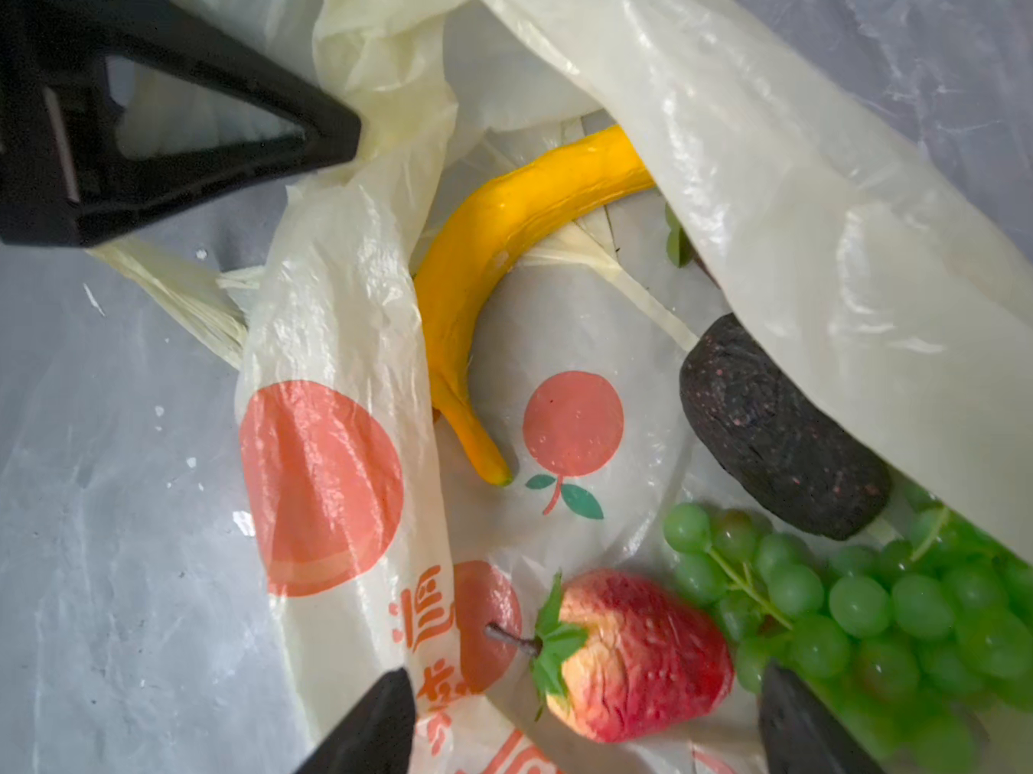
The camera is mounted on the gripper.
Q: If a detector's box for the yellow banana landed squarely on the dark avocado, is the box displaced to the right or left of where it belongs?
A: right
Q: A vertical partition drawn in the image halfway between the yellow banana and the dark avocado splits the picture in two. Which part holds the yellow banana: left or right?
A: left
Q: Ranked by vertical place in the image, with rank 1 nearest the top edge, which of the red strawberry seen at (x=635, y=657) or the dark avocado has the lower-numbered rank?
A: the dark avocado
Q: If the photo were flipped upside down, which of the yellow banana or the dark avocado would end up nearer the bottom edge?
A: the yellow banana
